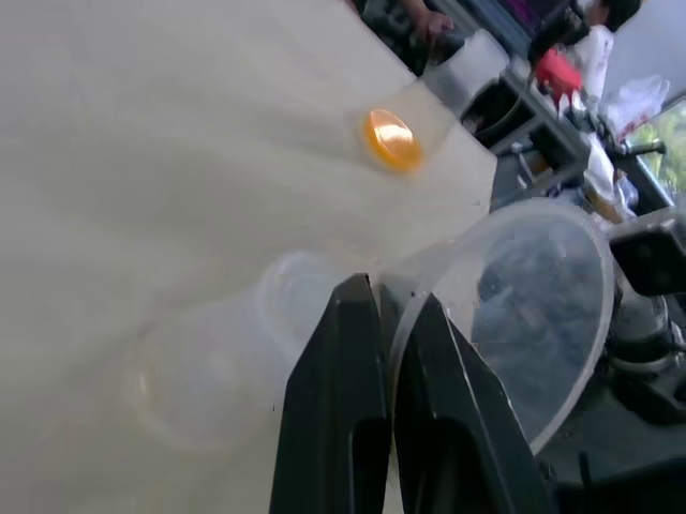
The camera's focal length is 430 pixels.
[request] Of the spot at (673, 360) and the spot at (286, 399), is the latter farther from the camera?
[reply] no
